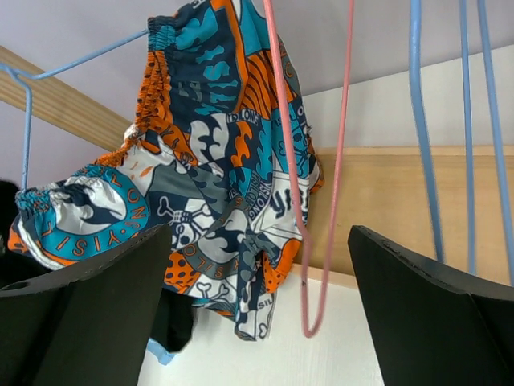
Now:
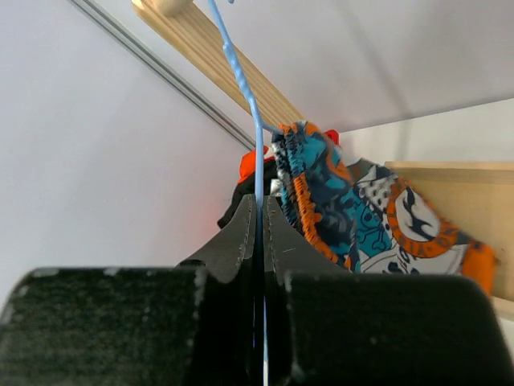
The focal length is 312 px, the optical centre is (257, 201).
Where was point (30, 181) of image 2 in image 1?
out of view
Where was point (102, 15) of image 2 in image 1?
out of view
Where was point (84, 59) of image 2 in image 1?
out of view
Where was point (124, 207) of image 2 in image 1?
out of view
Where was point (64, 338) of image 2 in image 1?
on the gripper
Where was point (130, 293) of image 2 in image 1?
on the gripper
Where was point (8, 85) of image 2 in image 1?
out of view
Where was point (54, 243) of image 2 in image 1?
out of view
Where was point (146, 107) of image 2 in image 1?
out of view
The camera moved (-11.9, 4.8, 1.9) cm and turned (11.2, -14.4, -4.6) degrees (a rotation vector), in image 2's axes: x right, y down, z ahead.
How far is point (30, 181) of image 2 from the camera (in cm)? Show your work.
Same point in image 1: out of view, so can't triangulate
Depth by eye ≈ 65.7 cm
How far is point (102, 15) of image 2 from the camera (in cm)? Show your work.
Same point in image 1: out of view, so can't triangulate
Depth by eye ≈ 74.2 cm
